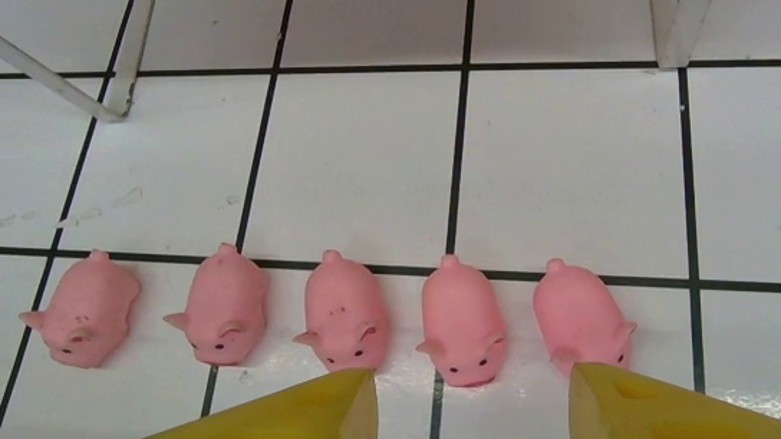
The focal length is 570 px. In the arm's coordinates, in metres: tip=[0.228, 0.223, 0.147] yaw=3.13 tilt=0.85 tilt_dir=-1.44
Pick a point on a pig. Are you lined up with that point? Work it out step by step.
Pig: pixel (81, 326)
Where the gripper would land if lowered vertically: (532, 405)
Gap right in the image ≈ -0.184 m
Gap up in the image ≈ 0.033 m
Image right, in the arm's axes = (cos(yaw), sin(yaw)) = (cos(3.13), sin(3.13)) = (-1.000, 0.012)
Image up, in the arm's axes = (-sin(yaw), cos(yaw)) = (-0.012, -1.000)
Move = gap right × image right + gap up × image up = -0.184 × (-1.000, 0.012) + 0.033 × (-0.012, -1.000) = (0.184, -0.035) m
Target = tip + move = (0.228, 0.223) + (0.184, -0.035) = (0.412, 0.188) m
Length of the move = √(0.184² + (-0.035)²) = 0.187 m
Lined up (within 0.02 m)? 0.187 ≥ 0.02, so no
